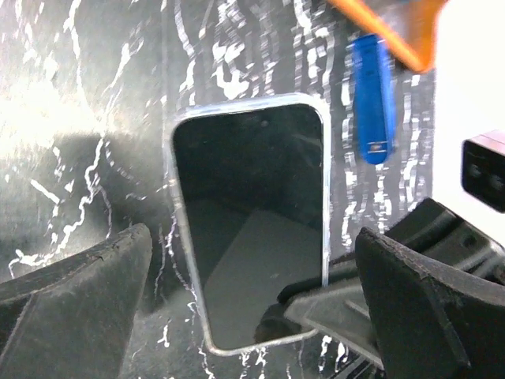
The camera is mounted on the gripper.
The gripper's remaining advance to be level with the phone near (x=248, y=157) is 2.7 centimeters.
